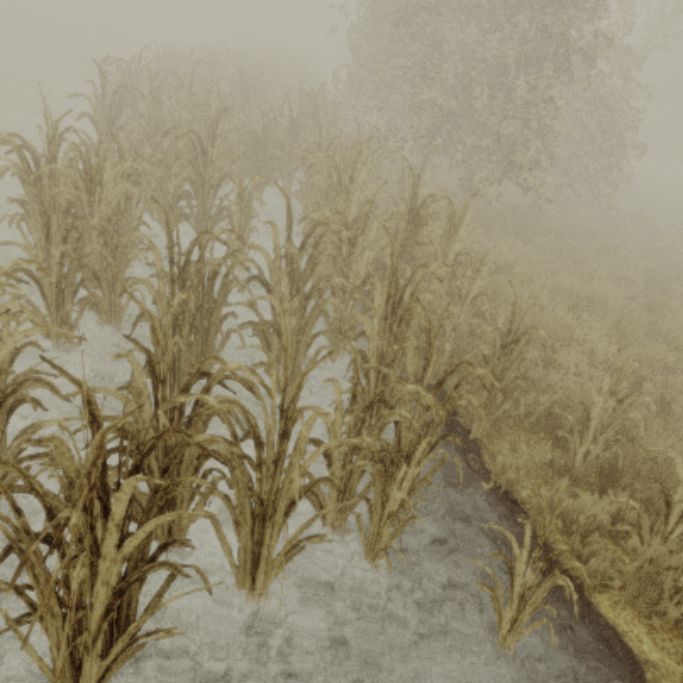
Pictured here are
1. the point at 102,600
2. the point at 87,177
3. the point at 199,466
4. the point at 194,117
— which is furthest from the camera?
the point at 194,117

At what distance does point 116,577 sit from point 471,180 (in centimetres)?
1156

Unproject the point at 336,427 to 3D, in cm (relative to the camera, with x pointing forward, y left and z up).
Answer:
(350, 1, -55)

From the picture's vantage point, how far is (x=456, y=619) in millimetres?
3541

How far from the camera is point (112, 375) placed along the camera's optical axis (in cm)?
530

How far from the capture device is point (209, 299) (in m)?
4.94

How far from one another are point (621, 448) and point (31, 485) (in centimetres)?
435

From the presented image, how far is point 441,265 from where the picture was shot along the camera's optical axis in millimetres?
4203

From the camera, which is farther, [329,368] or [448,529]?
[329,368]

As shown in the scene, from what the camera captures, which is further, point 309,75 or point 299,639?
point 309,75

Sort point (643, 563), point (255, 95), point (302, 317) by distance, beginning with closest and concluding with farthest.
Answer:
point (643, 563) < point (302, 317) < point (255, 95)

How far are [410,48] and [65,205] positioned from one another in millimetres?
9336

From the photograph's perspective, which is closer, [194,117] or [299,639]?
[299,639]

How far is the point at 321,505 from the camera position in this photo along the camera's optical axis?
3825mm

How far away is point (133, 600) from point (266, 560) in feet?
2.39

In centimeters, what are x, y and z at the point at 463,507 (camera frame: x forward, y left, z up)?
(440, -103, -136)

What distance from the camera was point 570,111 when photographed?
14.8 m

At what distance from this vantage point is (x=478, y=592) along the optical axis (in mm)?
3721

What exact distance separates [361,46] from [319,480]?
17.1 meters

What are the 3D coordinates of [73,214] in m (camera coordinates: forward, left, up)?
(5.91, 2.68, 1.31)

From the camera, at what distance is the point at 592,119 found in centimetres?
1506

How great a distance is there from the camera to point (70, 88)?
1695 cm

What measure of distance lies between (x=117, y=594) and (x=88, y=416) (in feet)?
2.73
